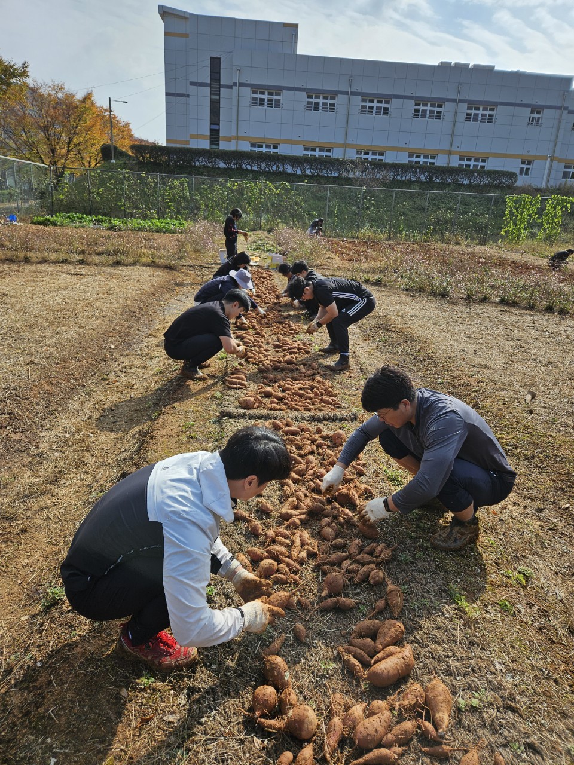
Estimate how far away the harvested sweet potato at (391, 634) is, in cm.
197.9
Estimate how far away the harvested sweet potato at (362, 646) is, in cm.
197.0
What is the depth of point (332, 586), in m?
2.242
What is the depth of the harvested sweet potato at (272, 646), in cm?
196.6
